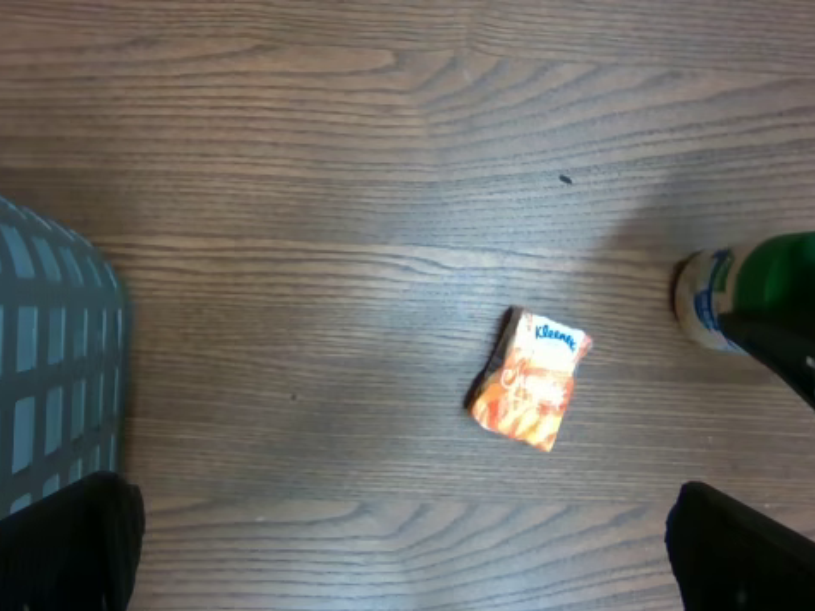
Distance of the small orange tissue pack at [526, 382] from the gripper fingertips, in millimeters?
The small orange tissue pack at [526, 382] sits 241 millimetres from the gripper's fingertips.
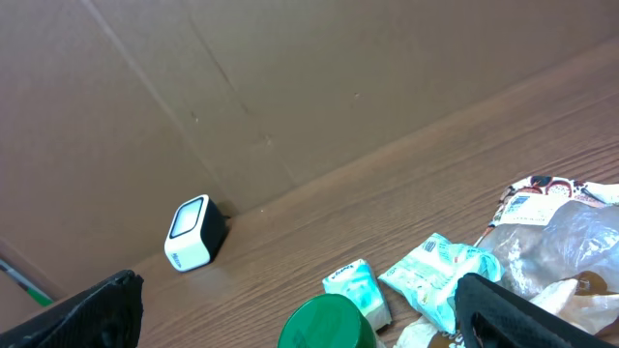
Distance of the green lid at [327, 324] from the gripper fingertips, in millimeters?
The green lid at [327, 324] sits 142 millimetres from the gripper's fingertips.
